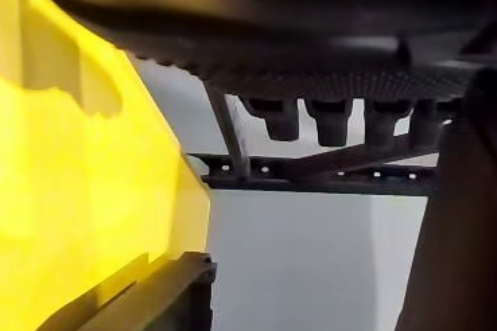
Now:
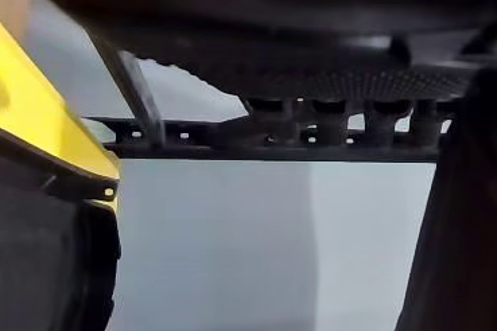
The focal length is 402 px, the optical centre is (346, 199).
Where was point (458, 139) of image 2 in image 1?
on the gripper
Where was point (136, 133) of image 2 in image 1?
[225, 167]
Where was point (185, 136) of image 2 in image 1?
[265, 170]
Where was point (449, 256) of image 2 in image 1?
on the gripper
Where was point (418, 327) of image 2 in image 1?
on the gripper
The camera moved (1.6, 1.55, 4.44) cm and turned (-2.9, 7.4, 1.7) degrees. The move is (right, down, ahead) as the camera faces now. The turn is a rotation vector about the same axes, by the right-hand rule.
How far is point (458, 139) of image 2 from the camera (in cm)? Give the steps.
In image 1: it moves with the camera, so can't triangulate
Estimated depth ≈ 5.8 cm
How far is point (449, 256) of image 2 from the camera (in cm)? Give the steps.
In image 1: it moves with the camera, so can't triangulate
Estimated depth ≈ 5.9 cm
